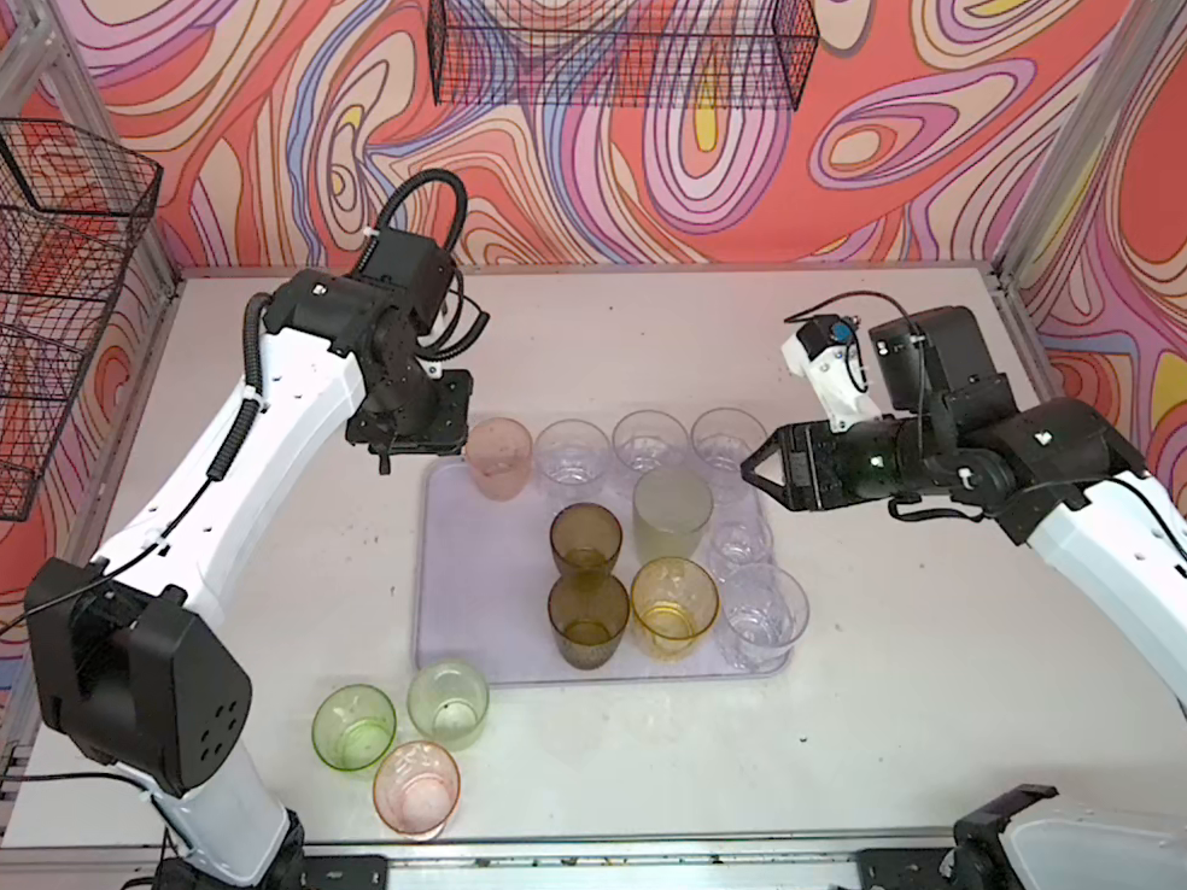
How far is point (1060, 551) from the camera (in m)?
0.501
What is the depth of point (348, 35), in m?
1.006
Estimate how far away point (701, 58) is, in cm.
103.6
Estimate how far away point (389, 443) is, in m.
0.727
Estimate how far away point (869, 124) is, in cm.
110.4
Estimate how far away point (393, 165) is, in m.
1.141
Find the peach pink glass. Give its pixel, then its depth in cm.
(498, 451), 100.6 cm
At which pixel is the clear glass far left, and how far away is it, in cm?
(647, 439), 99.9 cm
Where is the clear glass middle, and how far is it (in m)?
(572, 455), 0.993 m
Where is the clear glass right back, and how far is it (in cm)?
(719, 438), 98.6 cm
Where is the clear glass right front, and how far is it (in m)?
(765, 612), 0.915 m
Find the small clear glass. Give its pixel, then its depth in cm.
(741, 540), 93.1 cm
